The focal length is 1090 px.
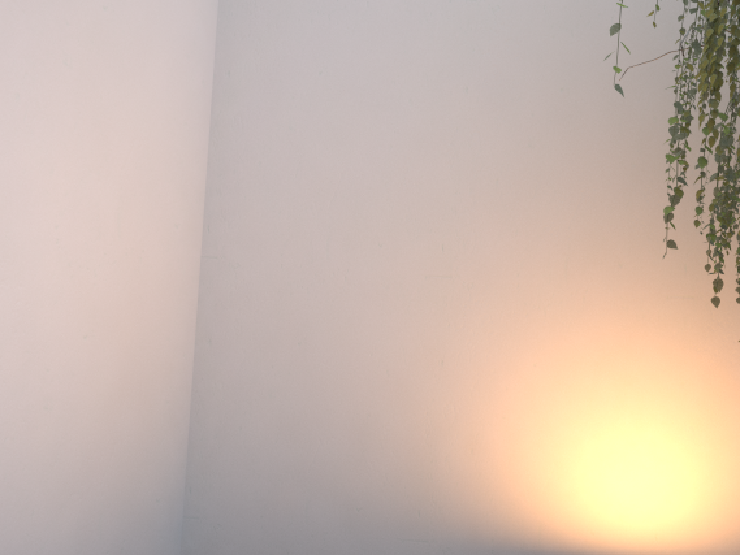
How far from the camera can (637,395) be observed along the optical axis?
134 inches

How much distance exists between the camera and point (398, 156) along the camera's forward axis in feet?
12.1

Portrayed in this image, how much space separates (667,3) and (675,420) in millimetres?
1313

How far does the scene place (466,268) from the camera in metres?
3.59

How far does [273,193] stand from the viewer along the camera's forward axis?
379cm

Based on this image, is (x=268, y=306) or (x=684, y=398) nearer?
(x=684, y=398)

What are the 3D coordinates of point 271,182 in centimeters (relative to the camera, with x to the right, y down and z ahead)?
(-32, -30, 379)

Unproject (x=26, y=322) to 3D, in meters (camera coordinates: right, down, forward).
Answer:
(-0.84, 0.13, 2.96)

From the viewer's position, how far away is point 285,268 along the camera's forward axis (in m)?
3.77

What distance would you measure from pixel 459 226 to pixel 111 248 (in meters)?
1.04

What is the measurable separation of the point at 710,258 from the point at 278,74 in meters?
1.55

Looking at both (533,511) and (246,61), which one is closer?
(533,511)

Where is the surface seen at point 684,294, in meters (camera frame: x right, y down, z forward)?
(0.98, 0.04, 3.38)

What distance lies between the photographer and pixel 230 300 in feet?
12.5

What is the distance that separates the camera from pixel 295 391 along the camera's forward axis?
12.3 feet

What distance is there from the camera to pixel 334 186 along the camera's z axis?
3.73m

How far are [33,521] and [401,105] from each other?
166 cm

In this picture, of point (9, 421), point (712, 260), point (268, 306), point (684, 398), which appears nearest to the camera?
point (9, 421)

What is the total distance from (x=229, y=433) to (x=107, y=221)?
0.88m

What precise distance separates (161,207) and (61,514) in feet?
3.21

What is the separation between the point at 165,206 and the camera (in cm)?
361

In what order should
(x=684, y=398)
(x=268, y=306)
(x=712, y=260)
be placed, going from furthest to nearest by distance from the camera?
(x=268, y=306)
(x=684, y=398)
(x=712, y=260)

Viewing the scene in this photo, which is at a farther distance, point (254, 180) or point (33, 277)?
point (254, 180)
